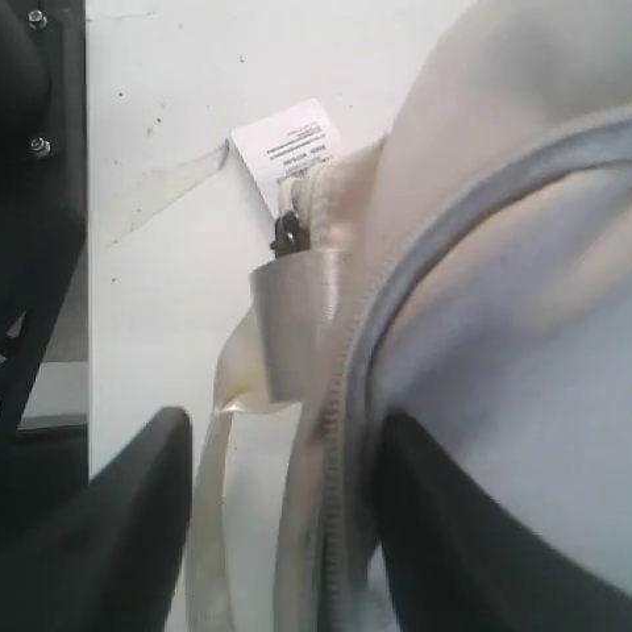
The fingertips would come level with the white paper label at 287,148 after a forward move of 21 centimetres.
